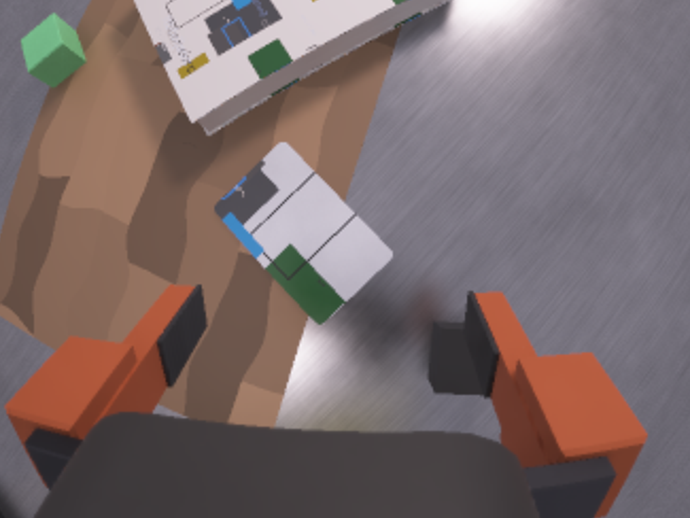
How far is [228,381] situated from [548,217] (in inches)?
7.64

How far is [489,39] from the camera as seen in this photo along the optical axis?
23.6 cm

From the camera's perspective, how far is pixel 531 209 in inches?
9.15

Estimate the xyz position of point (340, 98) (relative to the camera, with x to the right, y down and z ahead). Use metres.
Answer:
(-0.003, -0.087, 0.241)

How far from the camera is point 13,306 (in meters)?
0.253

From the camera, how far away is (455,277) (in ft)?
0.769

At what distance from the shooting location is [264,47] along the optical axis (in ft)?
0.718

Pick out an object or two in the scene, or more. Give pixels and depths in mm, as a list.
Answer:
- card (302,232): 239 mm
- block (451,361): 203 mm

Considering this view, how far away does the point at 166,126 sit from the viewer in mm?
248

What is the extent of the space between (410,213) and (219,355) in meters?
0.127

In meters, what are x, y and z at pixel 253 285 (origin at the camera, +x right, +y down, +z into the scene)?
(-0.048, 0.014, 0.241)

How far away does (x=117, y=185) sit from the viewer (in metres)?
0.249

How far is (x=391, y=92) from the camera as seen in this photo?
0.239m
